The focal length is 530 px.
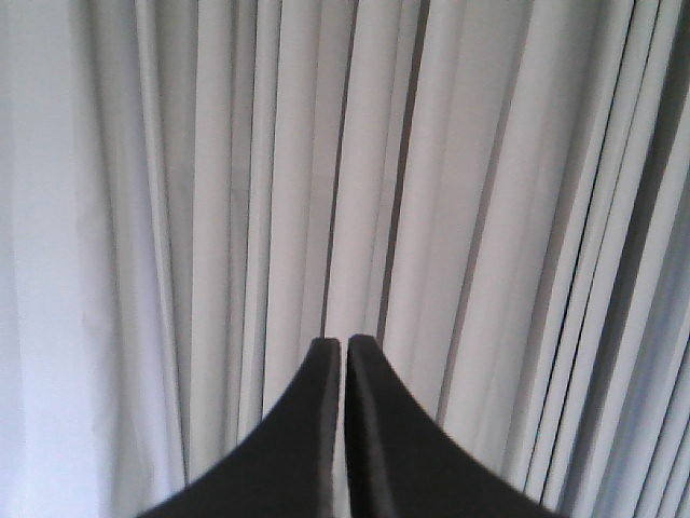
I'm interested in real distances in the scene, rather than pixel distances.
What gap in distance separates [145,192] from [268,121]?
0.234 m

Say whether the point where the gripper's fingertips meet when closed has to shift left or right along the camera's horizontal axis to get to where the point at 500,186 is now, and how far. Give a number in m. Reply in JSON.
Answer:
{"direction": "right", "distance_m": 0.244}

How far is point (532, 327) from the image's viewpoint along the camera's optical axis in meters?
0.945

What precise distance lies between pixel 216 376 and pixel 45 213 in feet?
1.399

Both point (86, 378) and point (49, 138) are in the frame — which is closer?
point (49, 138)

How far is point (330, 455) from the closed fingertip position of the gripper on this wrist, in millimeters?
48

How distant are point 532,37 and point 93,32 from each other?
629 mm

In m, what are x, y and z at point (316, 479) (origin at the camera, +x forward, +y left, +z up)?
(0.067, 0.004, -0.030)

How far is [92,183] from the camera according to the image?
31.45 inches

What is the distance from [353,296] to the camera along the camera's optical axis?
959 millimetres

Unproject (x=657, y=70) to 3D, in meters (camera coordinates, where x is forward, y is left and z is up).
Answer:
(0.776, -0.444, 0.245)

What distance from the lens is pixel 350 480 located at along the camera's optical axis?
3.60 inches

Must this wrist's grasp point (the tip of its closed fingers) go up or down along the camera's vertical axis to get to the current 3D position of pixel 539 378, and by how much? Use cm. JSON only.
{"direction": "down", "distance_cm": 20.6}

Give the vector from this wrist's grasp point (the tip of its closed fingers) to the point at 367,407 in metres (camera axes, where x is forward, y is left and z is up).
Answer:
(-0.035, -0.003, 0.004)

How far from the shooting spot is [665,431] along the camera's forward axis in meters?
0.946

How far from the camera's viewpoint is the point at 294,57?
0.796m

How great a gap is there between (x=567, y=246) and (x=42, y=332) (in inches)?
35.49

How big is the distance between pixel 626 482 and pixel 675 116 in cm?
65.3

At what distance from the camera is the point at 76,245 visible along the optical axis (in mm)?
803

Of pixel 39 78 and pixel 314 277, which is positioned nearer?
pixel 39 78

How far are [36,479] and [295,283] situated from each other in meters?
0.621

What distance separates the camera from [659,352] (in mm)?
915

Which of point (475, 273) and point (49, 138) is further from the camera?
point (475, 273)

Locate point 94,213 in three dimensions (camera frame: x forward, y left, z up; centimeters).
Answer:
(80.9, 38.1, 4.2)

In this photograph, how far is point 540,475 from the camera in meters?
0.971
